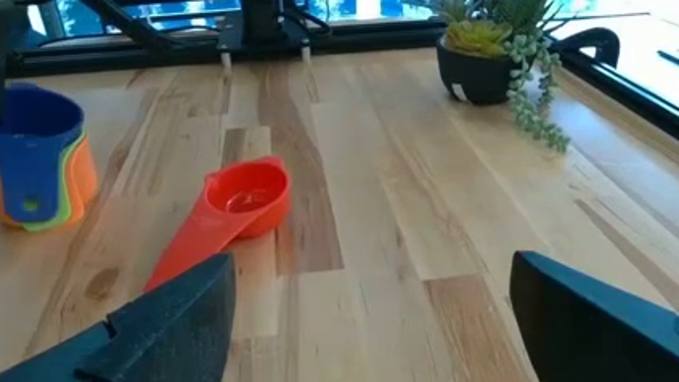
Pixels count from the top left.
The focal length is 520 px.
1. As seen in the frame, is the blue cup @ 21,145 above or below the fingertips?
Above.
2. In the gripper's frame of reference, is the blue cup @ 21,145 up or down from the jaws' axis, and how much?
Down: 3.8 centimetres.
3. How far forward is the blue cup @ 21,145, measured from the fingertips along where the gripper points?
22.8 centimetres.
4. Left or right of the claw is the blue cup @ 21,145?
Left.
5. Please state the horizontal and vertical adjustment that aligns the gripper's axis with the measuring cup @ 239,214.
Left: 6.9 centimetres; down: 8.2 centimetres.
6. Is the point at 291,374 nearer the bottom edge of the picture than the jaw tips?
Yes.
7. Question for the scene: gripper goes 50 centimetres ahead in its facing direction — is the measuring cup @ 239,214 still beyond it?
No.
